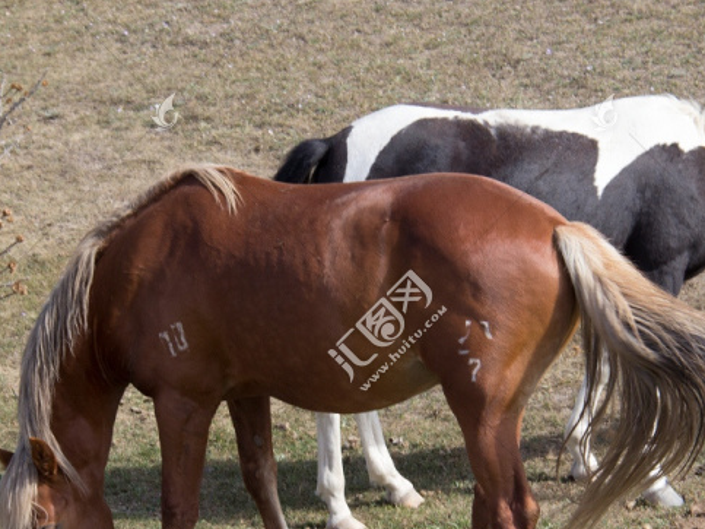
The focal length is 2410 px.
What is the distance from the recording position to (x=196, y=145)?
27.0 meters

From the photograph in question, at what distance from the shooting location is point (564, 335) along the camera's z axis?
35.9 feet

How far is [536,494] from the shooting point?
15.6 m

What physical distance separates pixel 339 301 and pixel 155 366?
1.01m

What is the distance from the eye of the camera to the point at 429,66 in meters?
29.0

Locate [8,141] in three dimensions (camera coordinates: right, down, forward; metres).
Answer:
(-3.93, -1.41, 27.64)

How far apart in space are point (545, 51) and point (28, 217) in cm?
747

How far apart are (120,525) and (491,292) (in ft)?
16.3

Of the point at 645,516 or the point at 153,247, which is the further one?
the point at 645,516

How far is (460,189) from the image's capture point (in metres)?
11.1

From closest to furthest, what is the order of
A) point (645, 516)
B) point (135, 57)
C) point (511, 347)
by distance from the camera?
point (511, 347) < point (645, 516) < point (135, 57)

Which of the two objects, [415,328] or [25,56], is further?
[25,56]

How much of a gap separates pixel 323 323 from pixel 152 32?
70.8ft

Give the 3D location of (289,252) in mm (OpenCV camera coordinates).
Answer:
(-290, -57, 11144)

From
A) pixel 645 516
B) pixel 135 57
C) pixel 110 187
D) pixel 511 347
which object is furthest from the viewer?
pixel 135 57

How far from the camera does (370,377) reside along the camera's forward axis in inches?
435

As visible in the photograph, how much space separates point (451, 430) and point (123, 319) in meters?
6.50

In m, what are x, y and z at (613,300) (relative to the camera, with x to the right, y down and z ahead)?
(1.14, 0.16, 10.52)

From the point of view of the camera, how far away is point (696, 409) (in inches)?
416

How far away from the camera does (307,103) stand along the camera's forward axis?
27946 millimetres

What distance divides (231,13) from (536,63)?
5567 mm

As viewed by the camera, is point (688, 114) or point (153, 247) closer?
point (153, 247)

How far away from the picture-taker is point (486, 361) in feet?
34.3
